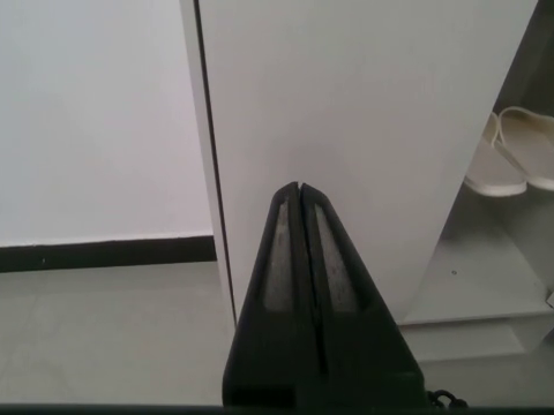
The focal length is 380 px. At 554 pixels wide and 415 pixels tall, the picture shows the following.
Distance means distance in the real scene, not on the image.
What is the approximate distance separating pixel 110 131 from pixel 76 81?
0.085m

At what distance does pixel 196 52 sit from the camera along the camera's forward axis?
0.251 meters

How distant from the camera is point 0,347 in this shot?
0.641m

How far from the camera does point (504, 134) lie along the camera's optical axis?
19.09 inches

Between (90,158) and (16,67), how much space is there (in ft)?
0.523

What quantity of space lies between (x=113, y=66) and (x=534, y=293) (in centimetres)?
69.8

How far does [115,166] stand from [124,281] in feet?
0.805

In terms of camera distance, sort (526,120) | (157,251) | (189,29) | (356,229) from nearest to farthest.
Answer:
1. (189,29)
2. (356,229)
3. (526,120)
4. (157,251)

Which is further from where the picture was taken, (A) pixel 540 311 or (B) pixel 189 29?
(A) pixel 540 311

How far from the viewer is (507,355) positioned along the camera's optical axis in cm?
63.9

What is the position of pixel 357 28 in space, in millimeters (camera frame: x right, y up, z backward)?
(54, 121, -258)

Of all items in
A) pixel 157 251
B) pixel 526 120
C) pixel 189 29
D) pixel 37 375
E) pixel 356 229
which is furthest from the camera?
pixel 157 251

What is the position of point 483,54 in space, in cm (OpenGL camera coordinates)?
(15.1, 11.2, -28.1)

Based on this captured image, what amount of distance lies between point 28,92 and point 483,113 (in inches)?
22.80

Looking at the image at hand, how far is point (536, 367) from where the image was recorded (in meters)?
0.631

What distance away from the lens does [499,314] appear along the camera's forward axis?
0.545 m

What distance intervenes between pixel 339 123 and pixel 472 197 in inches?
20.70

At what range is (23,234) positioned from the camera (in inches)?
27.60

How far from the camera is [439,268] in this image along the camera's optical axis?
1.975 feet

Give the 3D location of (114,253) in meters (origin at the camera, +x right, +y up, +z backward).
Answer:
(-0.320, -0.090, -0.738)

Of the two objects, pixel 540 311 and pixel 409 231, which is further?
pixel 540 311

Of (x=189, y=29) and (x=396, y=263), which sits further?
(x=396, y=263)

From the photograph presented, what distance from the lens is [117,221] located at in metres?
0.701
